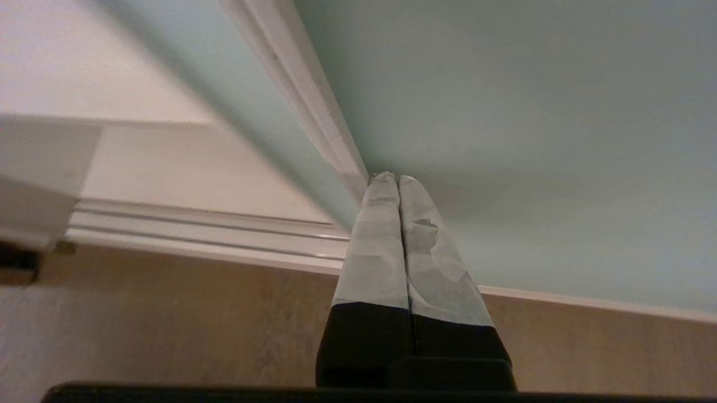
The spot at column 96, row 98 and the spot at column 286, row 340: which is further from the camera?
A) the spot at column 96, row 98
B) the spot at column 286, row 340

B) the spot at column 286, row 340

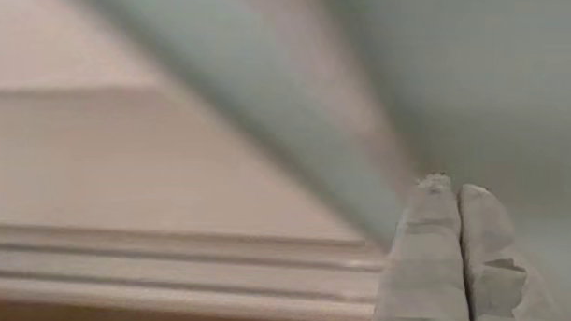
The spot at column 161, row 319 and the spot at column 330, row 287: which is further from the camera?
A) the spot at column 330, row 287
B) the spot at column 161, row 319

B) the spot at column 161, row 319

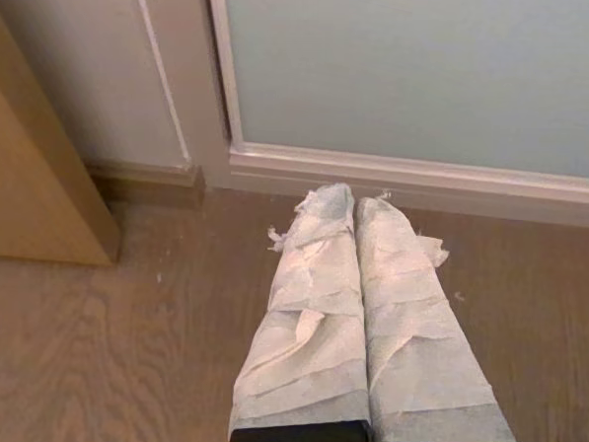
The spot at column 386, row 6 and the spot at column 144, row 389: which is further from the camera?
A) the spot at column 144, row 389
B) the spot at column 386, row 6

A) the spot at column 144, row 389

